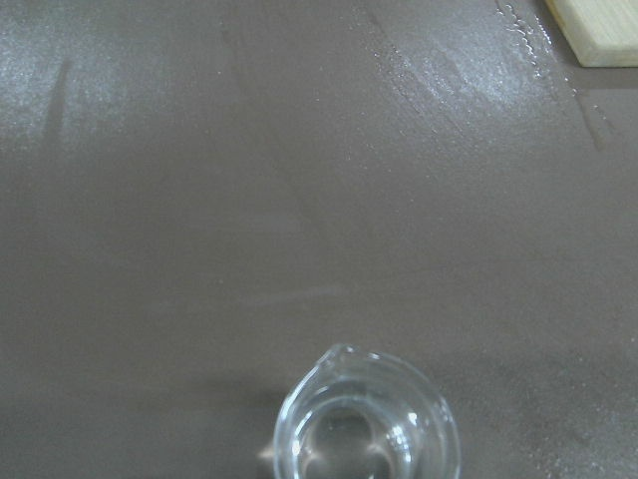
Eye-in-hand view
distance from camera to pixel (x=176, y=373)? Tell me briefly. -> Close to 7.4 in.
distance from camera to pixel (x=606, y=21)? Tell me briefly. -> Close to 11.8 in.
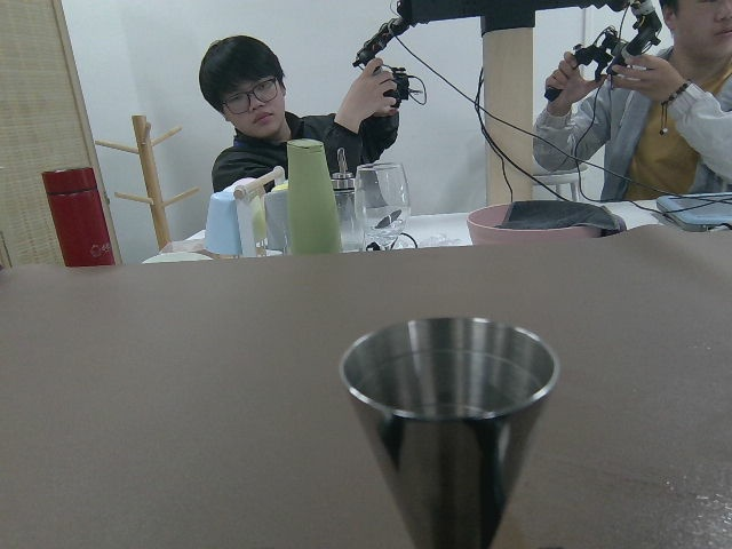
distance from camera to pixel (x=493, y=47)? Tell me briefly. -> Close to 44.0 in.
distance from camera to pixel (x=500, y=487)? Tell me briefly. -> Close to 4.6 in.
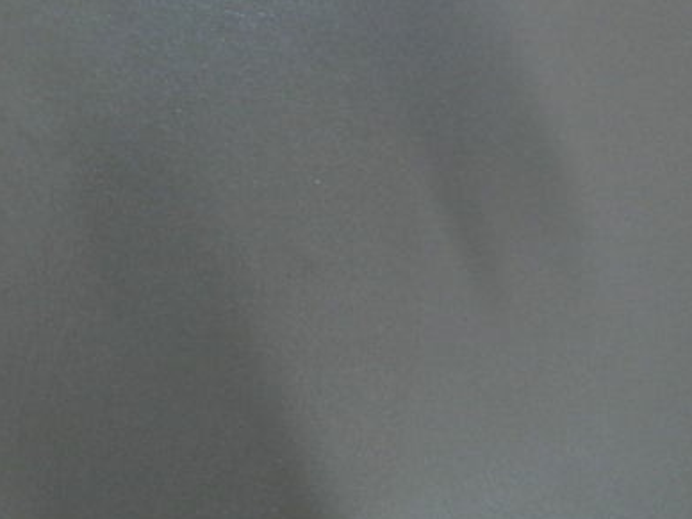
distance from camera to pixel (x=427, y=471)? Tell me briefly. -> Close to 11.2 in.
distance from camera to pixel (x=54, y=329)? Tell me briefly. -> Close to 11.5 in.
